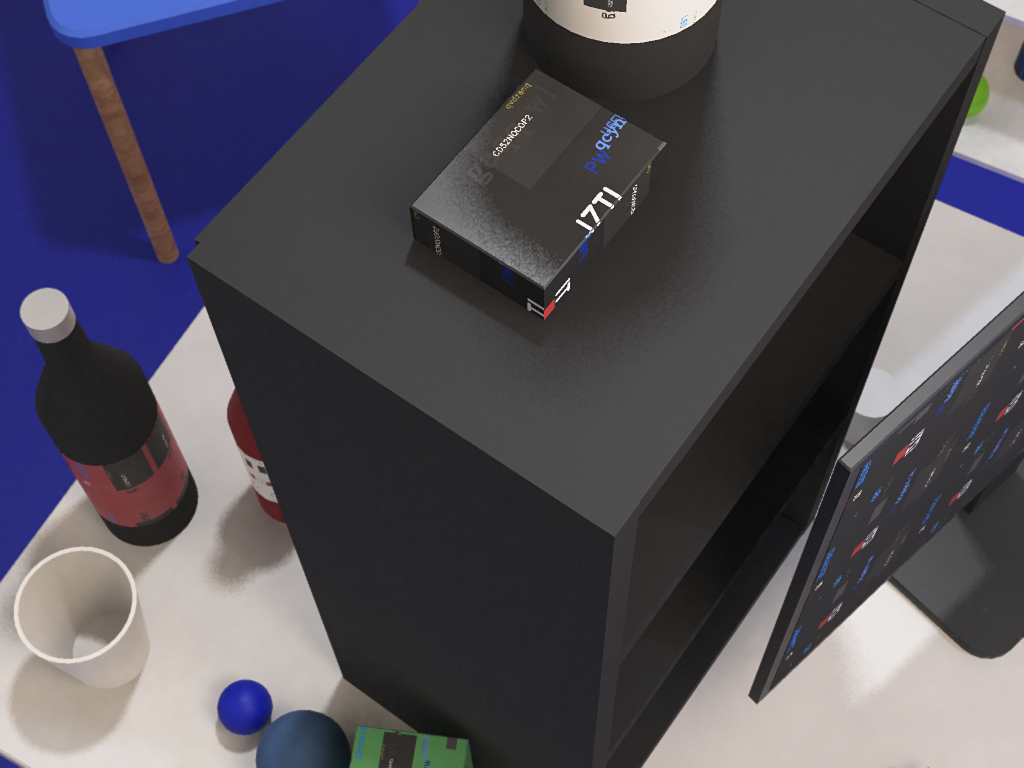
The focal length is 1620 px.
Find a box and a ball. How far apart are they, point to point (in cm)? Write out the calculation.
Box: pixel (538, 192), depth ≈ 66.2 cm
Ball: pixel (244, 707), depth ≈ 115.5 cm
Gap in the image plane ≈ 36.8 cm
Depth gap = 115.5 − 66.2 = 49.3 cm
Straight-line distance = √(gap in the image plane² + depth gap²) = √(36.8² + 49.3²) = 61.5 cm
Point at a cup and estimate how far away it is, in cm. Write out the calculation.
Position in the image: (84, 616)
Edges: (26, 576), (149, 648)
Size in pixels = √((149 − 26)² + (648 − 576)²) = 143 px
Actual size ≈ 10.5 cm
Depth = focal length × actual size ÷ size in pixels = 1620 × 10.5 ÷ 143 = 119.0 cm
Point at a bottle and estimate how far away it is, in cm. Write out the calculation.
Position in the image: (108, 427)
Edges: (52, 440), (151, 390)
Size in pixels = √((151 − 52)² + (440 − 390)²) = 111 px
Actual size ≈ 7.3 cm
Depth = focal length × actual size ÷ size in pixels = 1620 × 7.3 ÷ 111 = 106.5 cm
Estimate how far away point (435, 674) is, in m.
1.00
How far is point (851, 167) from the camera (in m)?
0.69
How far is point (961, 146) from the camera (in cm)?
215.2
